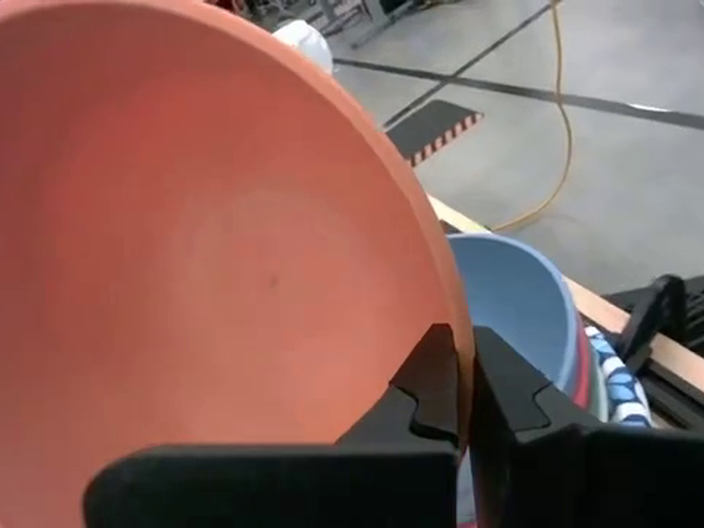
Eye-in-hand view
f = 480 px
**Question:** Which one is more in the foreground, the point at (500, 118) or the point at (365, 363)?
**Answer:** Going with the point at (365, 363).

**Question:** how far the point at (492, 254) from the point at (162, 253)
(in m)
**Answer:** That's roughly 0.146 m.

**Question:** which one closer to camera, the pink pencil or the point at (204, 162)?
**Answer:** I don't see any pink pencil in this image.

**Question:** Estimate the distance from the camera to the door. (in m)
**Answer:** No door in view, so I can't say.

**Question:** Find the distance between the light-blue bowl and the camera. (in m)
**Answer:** It's about 0.212 m away.

